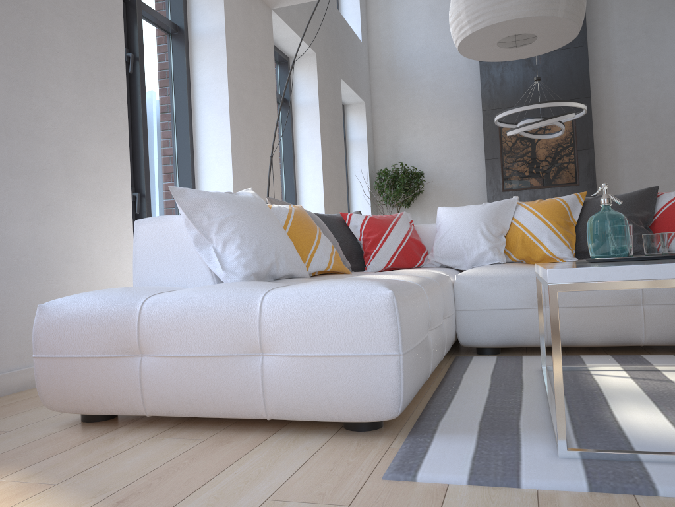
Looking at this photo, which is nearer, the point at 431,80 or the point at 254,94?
the point at 254,94

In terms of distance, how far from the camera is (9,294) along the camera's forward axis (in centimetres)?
258

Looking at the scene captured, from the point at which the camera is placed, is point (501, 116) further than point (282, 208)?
Yes

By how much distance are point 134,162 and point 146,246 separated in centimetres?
197

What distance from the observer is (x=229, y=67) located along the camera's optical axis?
4745mm

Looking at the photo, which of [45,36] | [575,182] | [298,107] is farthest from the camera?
[575,182]

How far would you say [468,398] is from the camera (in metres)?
1.96

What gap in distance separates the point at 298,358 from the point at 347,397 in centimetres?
17

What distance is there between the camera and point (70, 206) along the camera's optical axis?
2964 mm

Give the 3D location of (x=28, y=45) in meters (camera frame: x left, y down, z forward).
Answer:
(1.46, -0.98, 2.76)

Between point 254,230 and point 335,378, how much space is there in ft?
2.92

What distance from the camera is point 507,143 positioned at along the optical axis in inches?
338

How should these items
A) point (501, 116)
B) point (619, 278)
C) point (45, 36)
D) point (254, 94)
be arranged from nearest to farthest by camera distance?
point (619, 278), point (45, 36), point (254, 94), point (501, 116)

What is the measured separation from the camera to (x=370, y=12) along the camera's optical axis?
31.4 ft

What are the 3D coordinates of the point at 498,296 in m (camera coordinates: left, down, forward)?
(-0.77, 0.21, 2.78)

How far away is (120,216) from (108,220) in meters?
0.11

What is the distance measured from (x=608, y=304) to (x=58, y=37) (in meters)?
2.96

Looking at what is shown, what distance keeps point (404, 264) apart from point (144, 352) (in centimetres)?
201

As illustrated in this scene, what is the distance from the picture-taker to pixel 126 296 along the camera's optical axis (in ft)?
6.24

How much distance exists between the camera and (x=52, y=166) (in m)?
2.86

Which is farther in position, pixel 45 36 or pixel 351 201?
pixel 351 201

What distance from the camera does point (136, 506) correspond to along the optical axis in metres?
1.23

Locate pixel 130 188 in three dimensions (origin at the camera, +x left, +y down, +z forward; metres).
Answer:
(1.22, -0.38, 3.43)
